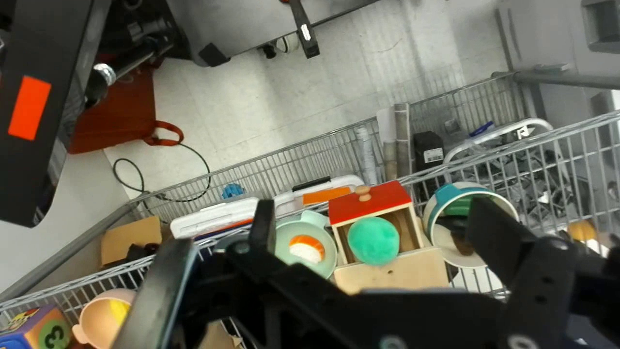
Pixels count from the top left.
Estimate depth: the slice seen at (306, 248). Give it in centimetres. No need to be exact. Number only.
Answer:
57
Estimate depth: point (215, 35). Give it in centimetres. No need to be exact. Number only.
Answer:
48
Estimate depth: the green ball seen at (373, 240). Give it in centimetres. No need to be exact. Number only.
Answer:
44
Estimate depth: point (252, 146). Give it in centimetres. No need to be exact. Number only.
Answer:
128
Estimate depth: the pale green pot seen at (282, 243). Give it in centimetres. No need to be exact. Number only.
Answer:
57
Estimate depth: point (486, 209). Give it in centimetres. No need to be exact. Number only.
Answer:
15
